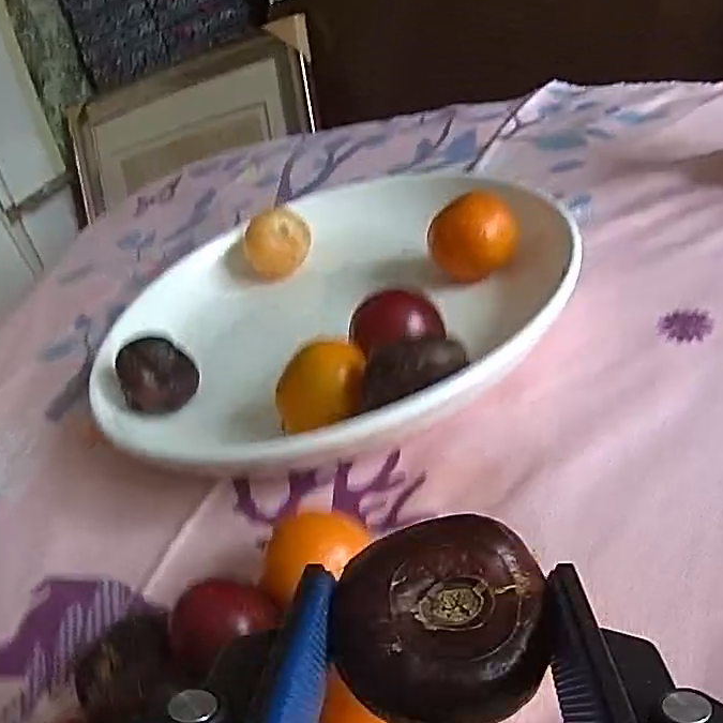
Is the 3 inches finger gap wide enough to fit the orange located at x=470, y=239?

Yes.

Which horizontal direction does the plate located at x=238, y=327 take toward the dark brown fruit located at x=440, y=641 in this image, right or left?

Right.

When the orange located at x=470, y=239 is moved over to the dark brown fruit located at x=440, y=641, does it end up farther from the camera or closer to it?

Closer.

